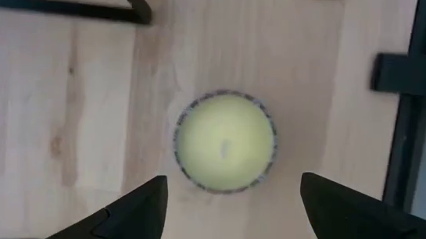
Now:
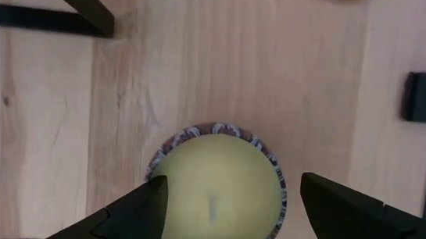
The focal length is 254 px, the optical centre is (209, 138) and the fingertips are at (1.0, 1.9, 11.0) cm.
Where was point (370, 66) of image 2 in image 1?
[345, 48]
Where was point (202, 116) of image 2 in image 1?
[214, 85]
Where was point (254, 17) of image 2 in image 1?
[255, 10]
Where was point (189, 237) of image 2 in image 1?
[206, 170]
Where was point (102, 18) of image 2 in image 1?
[143, 9]
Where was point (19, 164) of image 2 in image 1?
[78, 118]
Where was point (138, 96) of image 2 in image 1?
[167, 70]
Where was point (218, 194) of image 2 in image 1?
[228, 139]
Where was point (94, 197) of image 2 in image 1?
[132, 142]
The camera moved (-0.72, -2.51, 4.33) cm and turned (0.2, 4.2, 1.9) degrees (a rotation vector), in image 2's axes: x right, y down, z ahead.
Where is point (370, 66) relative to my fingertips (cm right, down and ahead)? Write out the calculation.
Same point in image 1: (345, 48)
Lens distortion: small
Corrected for the turn = (345, 48) rotated by (-0.2, -4.2, -1.9) degrees = (319, 48)
Parallax in x = 319 − 370 = -51 px
Pixels from centre = 319 − 209 = 110 px
Depth = (focal length × move right − pixels from centre × move ahead) ÷ parallax = (254 × (-0.72) − 110 × 4.33) ÷ (-51) = (-182.88 − 476.3) ÷ (-51) = -659.18 ÷ (-51) = 12.9 cm
Right of the camera = (x − centre x) × depth ÷ focal length = (370 − 209) × 12.9 ÷ 254 = 8.2 cm
Down from the camera = (y − centre y) × depth ÷ focal length = (66 − 138) × 12.9 ÷ 254 = -3.7 cm
From the fingertips = (right, down, depth) − fingertips = (8.2, -3.7, 12.9) − (1.0, 1.9, 11.0) = (7.2, -5.6, 1.9) cm
Between the fingers? no
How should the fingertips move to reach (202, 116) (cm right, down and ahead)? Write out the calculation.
Same point in image 1: (214, 85)
Lens distortion: small
Corrected for the turn = (214, 85) rotated by (-0.2, -4.2, -1.9) degrees = (194, 86)
Parallax in y = 86 − 116 = -30 px
Pixels from centre = 86 − 138 = -52 px
Depth = (focal length × move down − pixels from centre × move ahead) ÷ parallax = (254 × (-2.51) − (-52) × 4.33) ÷ (-30) = (-637.54 − (-225.16)) ÷ (-30) = -412.38 ÷ (-30) = 13.7 cm
Right of the camera = (x − centre x) × depth ÷ focal length = (202 − 209) × 13.7 ÷ 254 = -0.4 cm
Down from the camera = (y − centre y) × depth ÷ focal length = (116 − 138) × 13.7 ÷ 254 = -1.2 cm
From the fingertips = (right, down, depth) − fingertips = (-0.4, -1.2, 13.7) − (1.0, 1.9, 11.0) = (-1.4, -3.1, 2.7) cm
Between the fingers? no
